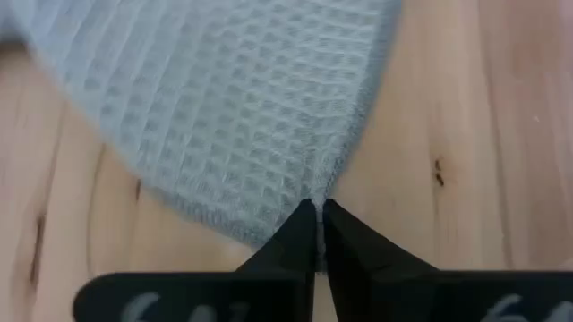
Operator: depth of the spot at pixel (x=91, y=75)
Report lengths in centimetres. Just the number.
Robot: 12.3
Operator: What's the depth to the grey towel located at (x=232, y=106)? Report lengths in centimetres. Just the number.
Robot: 12.3
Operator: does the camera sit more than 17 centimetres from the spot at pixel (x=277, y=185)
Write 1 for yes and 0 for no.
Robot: 0
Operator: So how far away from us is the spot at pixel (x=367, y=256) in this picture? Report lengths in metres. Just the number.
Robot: 0.064
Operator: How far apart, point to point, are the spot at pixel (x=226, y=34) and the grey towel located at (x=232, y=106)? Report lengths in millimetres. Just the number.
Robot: 33
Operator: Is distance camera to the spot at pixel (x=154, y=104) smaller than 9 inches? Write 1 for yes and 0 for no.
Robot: 1
